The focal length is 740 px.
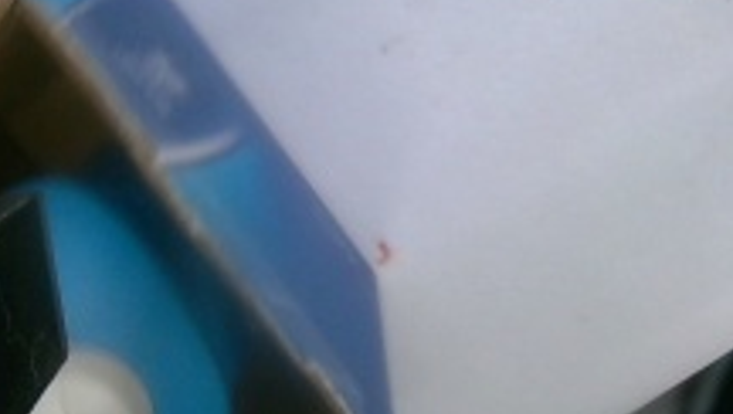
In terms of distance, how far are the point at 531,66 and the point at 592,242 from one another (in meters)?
0.089

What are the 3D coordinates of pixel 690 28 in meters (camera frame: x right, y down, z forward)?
(0.142, -0.079, 0.325)

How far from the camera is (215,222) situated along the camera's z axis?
0.569 feet

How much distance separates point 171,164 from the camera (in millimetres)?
168

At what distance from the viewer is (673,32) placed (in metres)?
0.325

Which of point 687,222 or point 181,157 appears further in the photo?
point 687,222

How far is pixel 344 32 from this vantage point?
318mm

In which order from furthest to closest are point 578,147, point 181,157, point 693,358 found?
point 693,358
point 578,147
point 181,157

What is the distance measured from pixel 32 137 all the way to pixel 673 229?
0.960ft

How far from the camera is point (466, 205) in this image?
0.342 meters

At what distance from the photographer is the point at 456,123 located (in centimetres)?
33.1

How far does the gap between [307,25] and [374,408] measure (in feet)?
0.571

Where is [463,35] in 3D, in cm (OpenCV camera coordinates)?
(4.2, -7.5, 32.1)

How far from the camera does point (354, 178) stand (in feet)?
1.101

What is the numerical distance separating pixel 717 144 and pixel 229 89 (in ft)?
0.728

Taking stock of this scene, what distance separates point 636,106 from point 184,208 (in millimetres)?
240

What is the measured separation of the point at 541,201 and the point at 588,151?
0.103ft

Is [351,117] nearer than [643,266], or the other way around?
[351,117]

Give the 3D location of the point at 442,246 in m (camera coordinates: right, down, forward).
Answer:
(0.035, 0.018, 0.347)

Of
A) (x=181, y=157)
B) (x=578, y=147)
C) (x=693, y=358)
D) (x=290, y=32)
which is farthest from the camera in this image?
(x=693, y=358)

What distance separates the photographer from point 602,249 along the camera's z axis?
0.352m

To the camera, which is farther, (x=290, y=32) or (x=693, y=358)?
(x=693, y=358)

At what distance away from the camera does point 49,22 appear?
155mm
